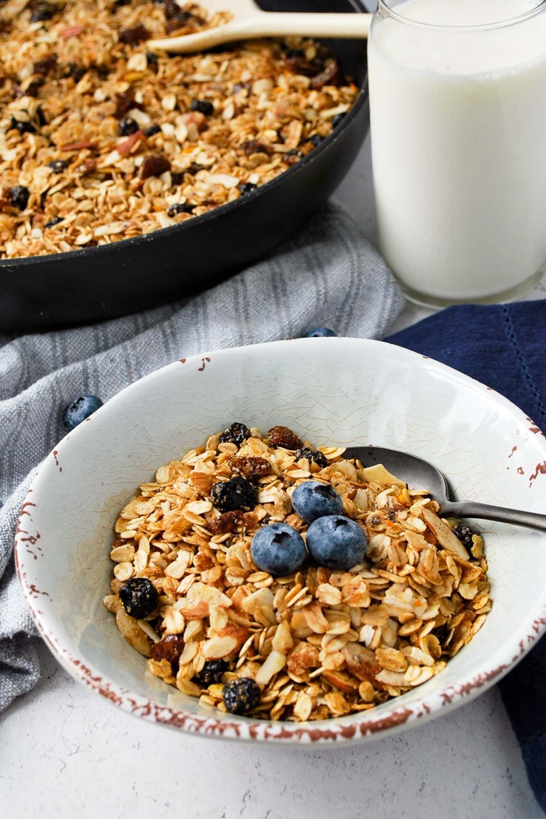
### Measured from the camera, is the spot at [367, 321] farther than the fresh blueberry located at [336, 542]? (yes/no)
Yes

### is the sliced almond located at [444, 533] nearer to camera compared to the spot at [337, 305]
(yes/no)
Yes

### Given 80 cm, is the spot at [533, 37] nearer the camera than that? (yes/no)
Yes

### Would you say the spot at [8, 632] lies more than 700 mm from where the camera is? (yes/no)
No

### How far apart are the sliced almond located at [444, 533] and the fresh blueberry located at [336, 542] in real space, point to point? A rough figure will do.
About 0.03 m.

